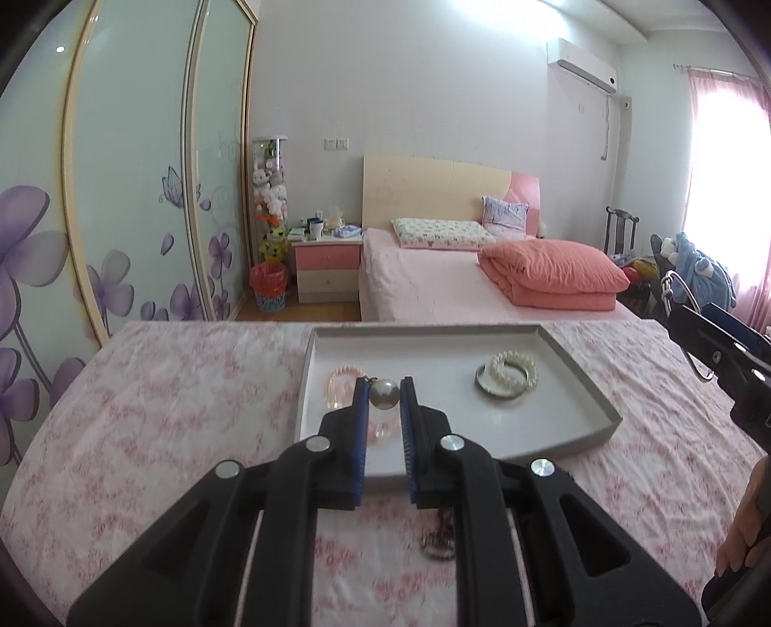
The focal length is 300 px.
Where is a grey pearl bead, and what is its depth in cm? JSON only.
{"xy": [384, 392], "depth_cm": 12.0}
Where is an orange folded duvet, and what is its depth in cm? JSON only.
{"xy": [550, 279], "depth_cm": 111.8}
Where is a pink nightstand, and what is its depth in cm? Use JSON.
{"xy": [327, 263], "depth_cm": 192.8}
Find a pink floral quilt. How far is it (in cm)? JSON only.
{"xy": [168, 386], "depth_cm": 28.6}
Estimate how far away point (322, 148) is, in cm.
186.7
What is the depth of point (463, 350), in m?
0.387
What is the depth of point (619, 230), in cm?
194.8
